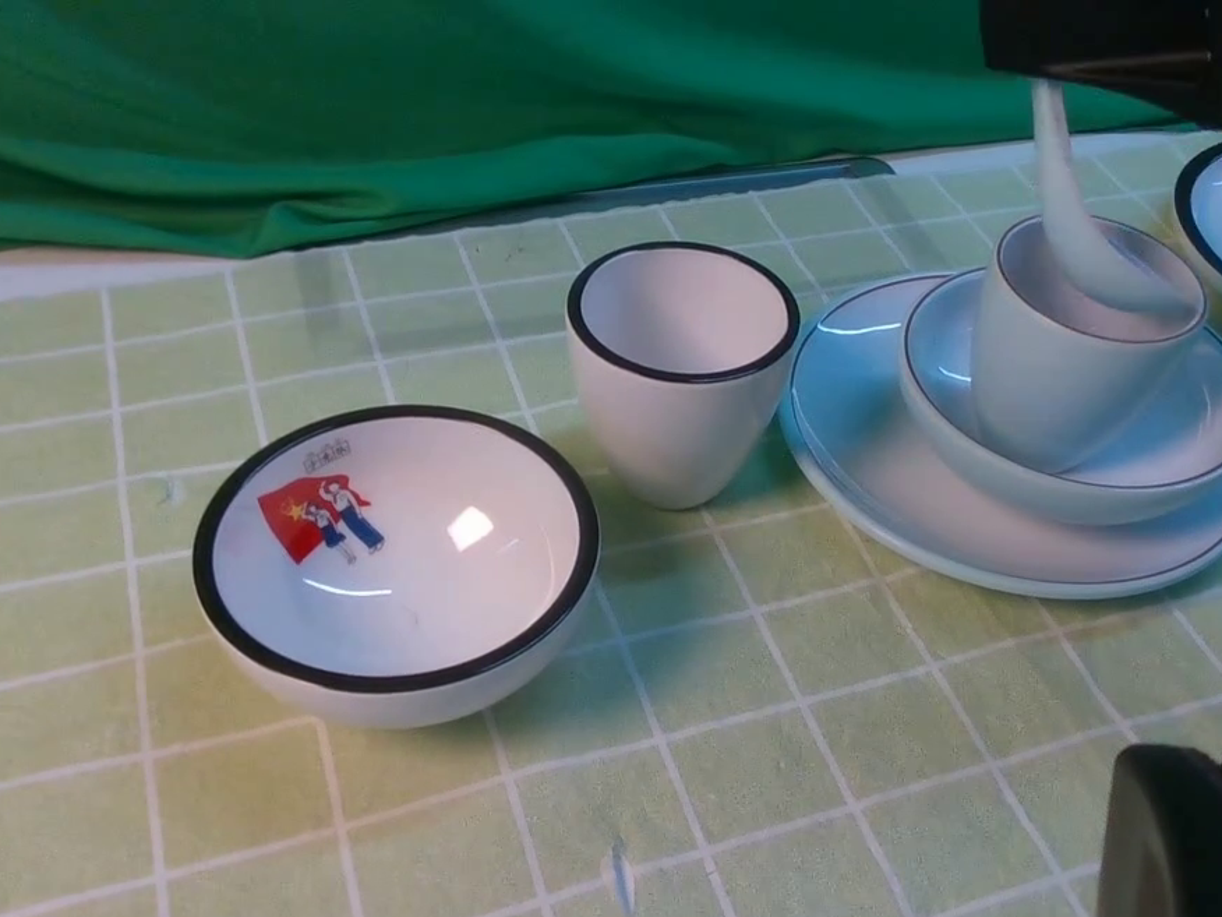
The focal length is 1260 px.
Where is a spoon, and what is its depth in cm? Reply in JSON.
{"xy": [1108, 274], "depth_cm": 42.0}
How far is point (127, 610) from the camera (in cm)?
39.9
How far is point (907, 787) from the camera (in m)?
0.379
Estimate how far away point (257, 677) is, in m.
0.331
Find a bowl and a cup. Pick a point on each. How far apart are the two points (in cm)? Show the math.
Bowl: at (395, 542), depth ≈ 41.0 cm
Cup: at (680, 311), depth ≈ 44.1 cm
Gap in the image plane ≈ 12.2 cm
Depth gap = 44.1 - 41.0 = 3.1 cm
Total distance = √(gap in the image plane² + depth gap²) = √(12.2² + 3.1²) = 12.6 cm
